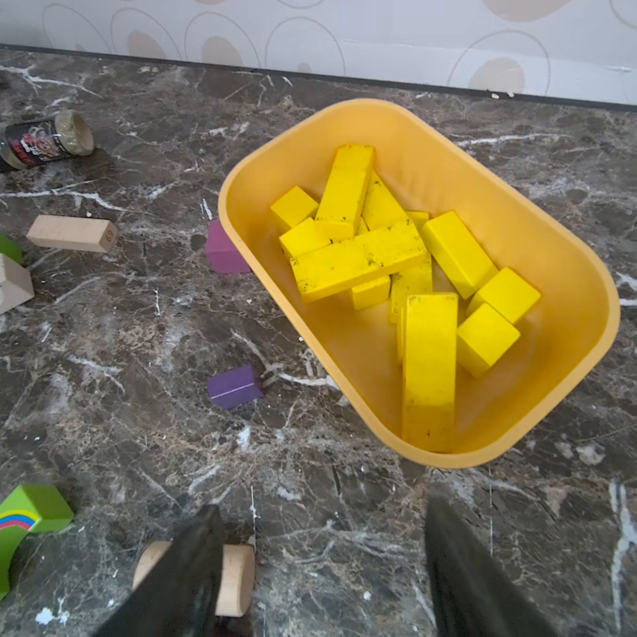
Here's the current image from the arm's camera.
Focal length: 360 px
Left or right: which way must the jaws travel to line up with the purple cube at <234, 388>? Format: JSON Answer: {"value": "left"}
how far in front of the tool tip is the plain wooden cylinder, along the approach
I need it in cm. Format: JSON Answer: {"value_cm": 5.8}
Say whether the arm needs to shift left or right to align with the yellow block at <450, 242>. Format: JSON Answer: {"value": "right"}
